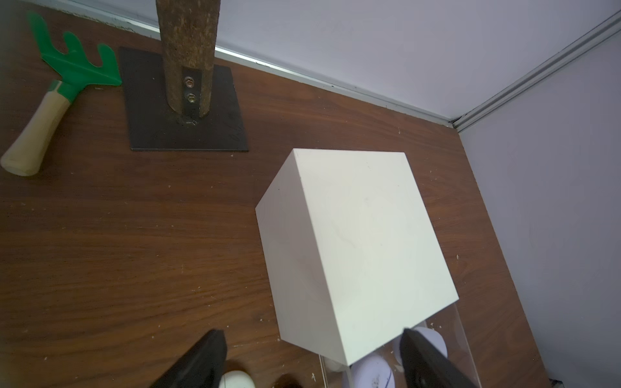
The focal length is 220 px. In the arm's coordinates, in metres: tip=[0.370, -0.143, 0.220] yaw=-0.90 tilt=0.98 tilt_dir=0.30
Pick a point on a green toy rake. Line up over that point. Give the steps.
Green toy rake: pixel (70, 65)
Spot straight below the gripper: (231, 317)
Offset right in the picture ≈ -0.216 m
Offset up in the picture ≈ 0.253 m
Picture right, in the arm's axes = (cos(yaw), sin(yaw)) = (cos(-0.90), sin(-0.90)) = (0.622, -0.783)
Picture up, in the arm's axes = (-sin(yaw), cos(yaw)) = (0.783, 0.622)
Move = offset right * picture right + offset up * picture up = -0.216 * (0.622, -0.783) + 0.253 * (0.783, 0.622) = (0.064, 0.326) m
New position = tip + move = (0.370, -0.143) + (0.064, 0.326) = (0.434, 0.183) m
Distance to move = sqrt(0.064^2 + 0.326^2) = 0.332 m
Lined up already (within 0.02 m)? 0.332 >= 0.02, so no
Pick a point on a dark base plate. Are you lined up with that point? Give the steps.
Dark base plate: pixel (160, 130)
Spot straight below the gripper: (231, 317)
Offset right in the picture ≈ -0.118 m
Offset up in the picture ≈ 0.210 m
Picture right, in the arm's axes = (cos(yaw), sin(yaw)) = (cos(-0.90), sin(-0.90)) = (0.622, -0.783)
Picture up, in the arm's axes = (-sin(yaw), cos(yaw)) = (0.783, 0.622)
Move = offset right * picture right + offset up * picture up = -0.118 * (0.622, -0.783) + 0.210 * (0.783, 0.622) = (0.091, 0.223) m
New position = tip + move = (0.370, -0.143) + (0.091, 0.223) = (0.461, 0.080) m
Distance to move = sqrt(0.091^2 + 0.223^2) = 0.241 m
Lined up (within 0.02 m)? 0.241 >= 0.02, so no
